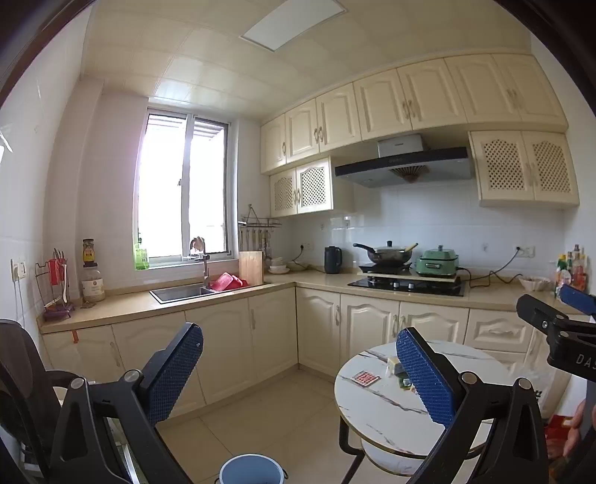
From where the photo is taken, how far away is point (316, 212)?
7.056 ft

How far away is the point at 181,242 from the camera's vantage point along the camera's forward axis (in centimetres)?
183.5

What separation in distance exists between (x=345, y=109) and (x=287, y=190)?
97.1 centimetres

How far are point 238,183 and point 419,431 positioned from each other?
2.254 m

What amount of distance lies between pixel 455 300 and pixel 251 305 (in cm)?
125.9

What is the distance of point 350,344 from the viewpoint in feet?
5.129

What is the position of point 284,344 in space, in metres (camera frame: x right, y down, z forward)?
(-0.127, 0.652, 1.806)

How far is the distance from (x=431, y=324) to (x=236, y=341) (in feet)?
3.979

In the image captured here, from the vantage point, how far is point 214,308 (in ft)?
4.408

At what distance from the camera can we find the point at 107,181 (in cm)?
122.7

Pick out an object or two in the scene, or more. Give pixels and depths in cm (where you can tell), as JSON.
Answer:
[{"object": "dark chair", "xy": [22, 372]}, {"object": "blister pack", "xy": [365, 378], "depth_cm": 61.8}, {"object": "table", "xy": [383, 409], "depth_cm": 46.9}]

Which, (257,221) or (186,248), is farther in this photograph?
(257,221)

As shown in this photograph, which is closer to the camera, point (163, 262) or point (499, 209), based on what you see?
point (499, 209)

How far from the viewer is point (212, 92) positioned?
1585mm

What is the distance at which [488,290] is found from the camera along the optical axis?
113.5cm

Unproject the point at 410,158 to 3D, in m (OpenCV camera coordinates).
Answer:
(0.670, -0.636, 1.236)

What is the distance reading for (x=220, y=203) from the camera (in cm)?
214.0

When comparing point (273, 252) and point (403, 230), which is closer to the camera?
point (403, 230)
